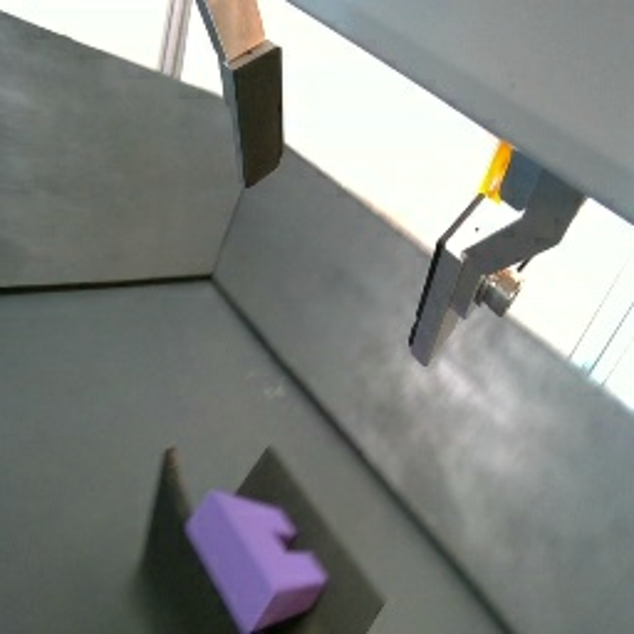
the surface at [555, 409] camera depth:
38cm
line length the surface at [43, 325] to the surface at [305, 563]:
29cm
the surface at [43, 325] depth estimate:
36cm
the surface at [305, 563]/the surface at [75, 229] closer to camera:
the surface at [305, 563]
